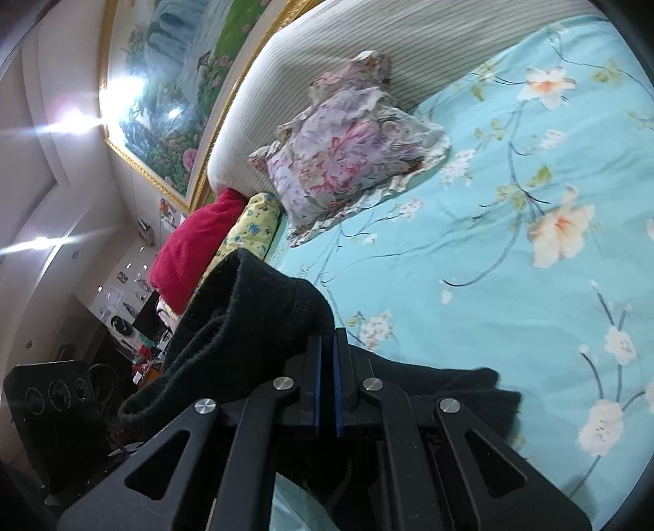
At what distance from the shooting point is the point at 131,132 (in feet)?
3.442

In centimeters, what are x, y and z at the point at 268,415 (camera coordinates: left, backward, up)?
(1.6, -6.3, -4.3)

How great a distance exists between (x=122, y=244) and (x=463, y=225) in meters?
3.438

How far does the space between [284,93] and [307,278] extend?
406mm

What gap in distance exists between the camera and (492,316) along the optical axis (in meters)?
0.144

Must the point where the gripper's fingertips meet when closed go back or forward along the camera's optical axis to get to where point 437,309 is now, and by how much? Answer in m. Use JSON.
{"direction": "forward", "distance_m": 0.067}

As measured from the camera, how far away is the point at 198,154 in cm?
104.3

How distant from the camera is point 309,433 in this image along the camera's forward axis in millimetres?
64

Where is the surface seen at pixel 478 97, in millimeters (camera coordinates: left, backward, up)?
(-241, -268, 270)

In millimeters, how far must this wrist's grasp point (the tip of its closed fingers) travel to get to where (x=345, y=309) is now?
180

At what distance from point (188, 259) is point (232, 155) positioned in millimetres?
345

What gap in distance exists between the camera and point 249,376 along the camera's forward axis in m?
0.099

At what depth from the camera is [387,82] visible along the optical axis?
0.366 m

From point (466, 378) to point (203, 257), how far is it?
763 millimetres

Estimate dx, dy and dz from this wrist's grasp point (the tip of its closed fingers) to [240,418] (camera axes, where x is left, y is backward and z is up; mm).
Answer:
(26, 68, -7)

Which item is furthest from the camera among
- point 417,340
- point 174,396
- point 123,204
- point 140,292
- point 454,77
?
point 140,292

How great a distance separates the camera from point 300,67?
390mm

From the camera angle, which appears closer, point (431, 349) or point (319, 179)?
point (431, 349)

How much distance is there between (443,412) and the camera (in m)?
0.061

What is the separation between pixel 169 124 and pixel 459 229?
1.336 metres

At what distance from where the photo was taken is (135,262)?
249.1 centimetres

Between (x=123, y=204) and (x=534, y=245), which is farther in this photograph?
(x=123, y=204)

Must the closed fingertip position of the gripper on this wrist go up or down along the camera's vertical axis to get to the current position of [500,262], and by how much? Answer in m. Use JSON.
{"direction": "up", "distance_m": 0.042}

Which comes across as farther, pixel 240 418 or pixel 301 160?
pixel 301 160

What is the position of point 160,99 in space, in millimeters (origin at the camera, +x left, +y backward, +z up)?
(790, -800, 814)

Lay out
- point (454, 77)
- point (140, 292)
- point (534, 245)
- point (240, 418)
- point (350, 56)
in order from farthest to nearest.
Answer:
point (140, 292) → point (350, 56) → point (454, 77) → point (534, 245) → point (240, 418)

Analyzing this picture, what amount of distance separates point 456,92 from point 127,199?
2.822 meters
